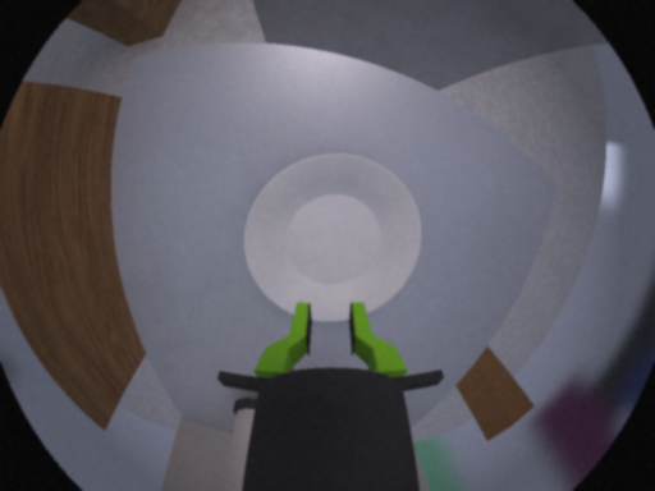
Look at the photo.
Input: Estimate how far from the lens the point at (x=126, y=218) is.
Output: The camera is 0.173 meters from the point at (x=126, y=218).
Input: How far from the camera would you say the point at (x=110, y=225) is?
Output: Around 0.336 meters.
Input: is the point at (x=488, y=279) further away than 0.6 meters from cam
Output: no
